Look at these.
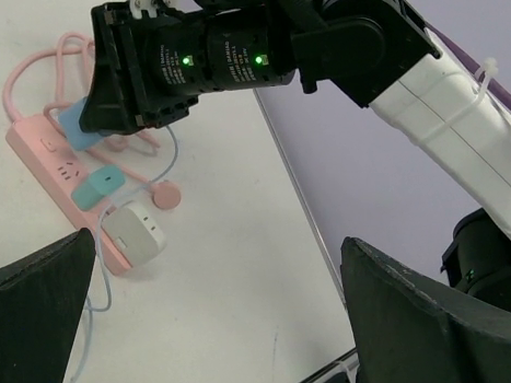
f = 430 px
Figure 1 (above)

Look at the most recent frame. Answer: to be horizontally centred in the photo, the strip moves right.
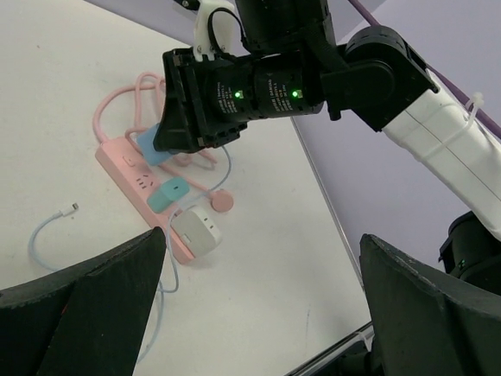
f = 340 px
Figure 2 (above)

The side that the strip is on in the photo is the left.
